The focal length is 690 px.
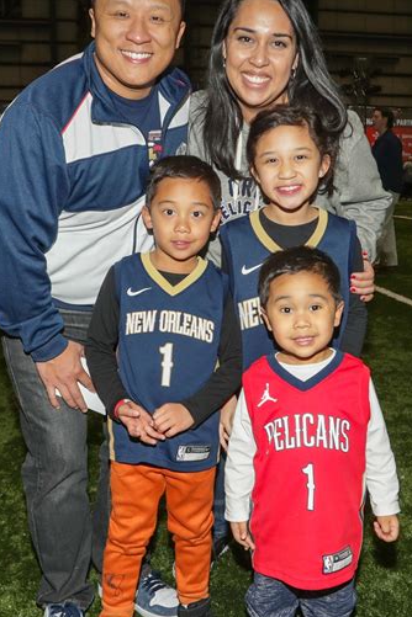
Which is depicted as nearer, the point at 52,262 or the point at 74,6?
the point at 52,262

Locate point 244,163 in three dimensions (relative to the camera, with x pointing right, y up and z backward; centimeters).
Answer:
(13, 49, -234)

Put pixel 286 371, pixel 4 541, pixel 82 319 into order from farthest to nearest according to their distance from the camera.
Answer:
pixel 4 541 > pixel 82 319 > pixel 286 371

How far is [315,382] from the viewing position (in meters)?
1.91

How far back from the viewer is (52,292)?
2.23m

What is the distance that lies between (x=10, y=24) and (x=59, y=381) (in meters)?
24.7

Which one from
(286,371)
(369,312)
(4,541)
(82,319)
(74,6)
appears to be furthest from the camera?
(74,6)

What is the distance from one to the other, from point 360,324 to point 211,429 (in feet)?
1.90

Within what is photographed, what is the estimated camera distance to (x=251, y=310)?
218 centimetres

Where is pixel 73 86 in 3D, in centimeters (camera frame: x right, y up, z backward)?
(-39, 66, -202)

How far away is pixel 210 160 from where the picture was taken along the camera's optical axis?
92.1 inches

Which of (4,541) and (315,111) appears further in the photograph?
(4,541)

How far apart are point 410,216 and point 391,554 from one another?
45.5 ft

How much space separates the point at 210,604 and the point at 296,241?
1.29m

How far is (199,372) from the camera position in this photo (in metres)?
2.10

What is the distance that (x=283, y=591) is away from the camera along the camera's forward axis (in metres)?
2.03

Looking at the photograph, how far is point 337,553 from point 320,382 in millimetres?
483

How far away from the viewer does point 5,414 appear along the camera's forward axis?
4327 mm

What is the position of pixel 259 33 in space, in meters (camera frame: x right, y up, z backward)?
(0.17, 0.89, -2.21)

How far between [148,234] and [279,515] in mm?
991

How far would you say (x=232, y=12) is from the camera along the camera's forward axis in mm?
2292

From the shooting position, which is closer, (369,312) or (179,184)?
(179,184)

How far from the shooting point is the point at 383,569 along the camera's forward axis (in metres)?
2.78
